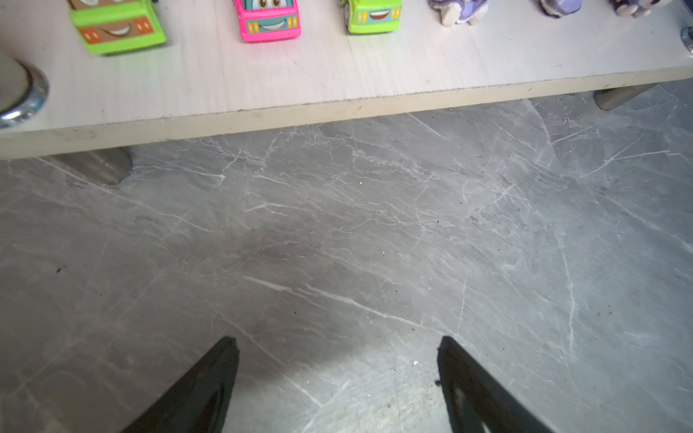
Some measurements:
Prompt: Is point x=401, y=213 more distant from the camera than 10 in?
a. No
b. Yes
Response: a.

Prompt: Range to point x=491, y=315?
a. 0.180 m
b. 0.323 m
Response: a.

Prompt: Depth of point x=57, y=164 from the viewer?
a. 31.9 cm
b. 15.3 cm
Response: b.

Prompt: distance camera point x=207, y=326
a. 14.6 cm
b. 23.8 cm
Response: a.

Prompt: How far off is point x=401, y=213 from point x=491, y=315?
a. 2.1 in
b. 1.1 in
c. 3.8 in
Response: c.

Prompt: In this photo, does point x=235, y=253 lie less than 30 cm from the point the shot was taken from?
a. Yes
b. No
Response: a.

